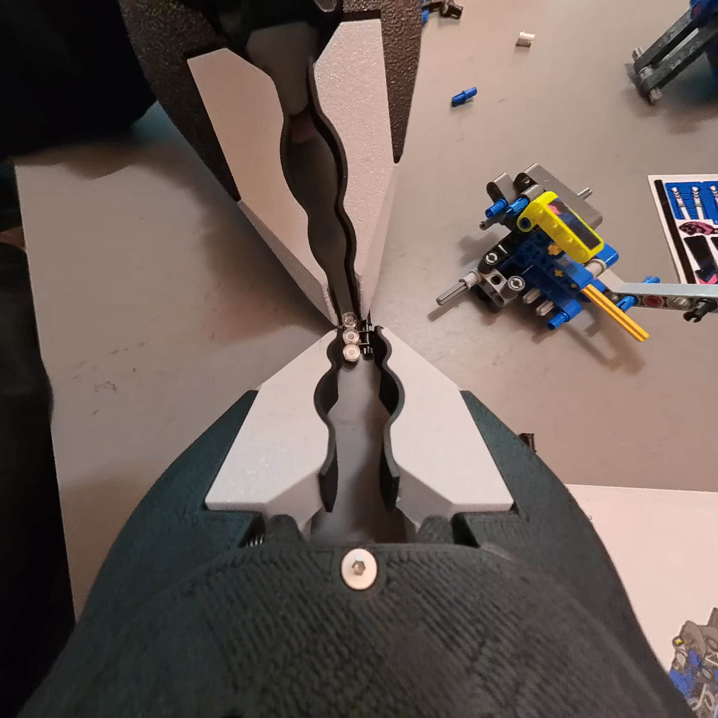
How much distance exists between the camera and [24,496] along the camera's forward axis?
137 millimetres

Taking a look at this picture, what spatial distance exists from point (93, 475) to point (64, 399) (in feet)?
0.143

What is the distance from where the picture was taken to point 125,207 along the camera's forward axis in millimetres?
185

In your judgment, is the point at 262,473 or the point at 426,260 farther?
the point at 426,260

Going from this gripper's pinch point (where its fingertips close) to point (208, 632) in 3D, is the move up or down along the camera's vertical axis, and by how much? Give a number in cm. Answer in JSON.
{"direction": "down", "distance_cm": 5.3}

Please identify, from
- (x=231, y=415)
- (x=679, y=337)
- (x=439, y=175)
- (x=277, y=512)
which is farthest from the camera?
(x=439, y=175)

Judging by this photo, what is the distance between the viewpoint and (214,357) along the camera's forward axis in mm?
156

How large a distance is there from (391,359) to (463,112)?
186 millimetres

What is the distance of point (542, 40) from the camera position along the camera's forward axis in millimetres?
205

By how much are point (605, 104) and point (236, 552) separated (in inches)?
11.51

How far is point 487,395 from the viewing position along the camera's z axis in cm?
14.4

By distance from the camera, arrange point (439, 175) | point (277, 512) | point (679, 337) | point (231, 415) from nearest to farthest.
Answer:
point (277, 512)
point (231, 415)
point (679, 337)
point (439, 175)

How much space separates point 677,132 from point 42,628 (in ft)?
1.342

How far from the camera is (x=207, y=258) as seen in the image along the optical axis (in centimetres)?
17.3

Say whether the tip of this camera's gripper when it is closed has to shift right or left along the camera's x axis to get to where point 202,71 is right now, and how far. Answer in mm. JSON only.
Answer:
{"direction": "left", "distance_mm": 50}

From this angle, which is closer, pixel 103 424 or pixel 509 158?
pixel 103 424

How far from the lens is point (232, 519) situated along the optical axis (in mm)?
60

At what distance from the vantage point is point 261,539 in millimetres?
64

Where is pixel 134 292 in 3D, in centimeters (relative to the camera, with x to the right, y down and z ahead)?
(-12.6, -3.7, 16.9)

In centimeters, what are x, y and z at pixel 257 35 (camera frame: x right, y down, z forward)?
(-3.6, -11.4, 10.6)

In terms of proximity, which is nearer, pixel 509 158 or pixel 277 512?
pixel 277 512

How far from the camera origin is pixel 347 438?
14.2 cm

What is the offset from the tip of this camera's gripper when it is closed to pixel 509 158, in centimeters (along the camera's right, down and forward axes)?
(9.0, -10.6, 2.8)

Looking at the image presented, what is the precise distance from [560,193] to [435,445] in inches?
4.81

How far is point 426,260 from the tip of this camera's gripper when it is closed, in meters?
0.056

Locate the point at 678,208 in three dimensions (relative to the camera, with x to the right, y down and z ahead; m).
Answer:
(0.175, -0.083, 0.165)

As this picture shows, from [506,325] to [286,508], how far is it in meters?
0.135
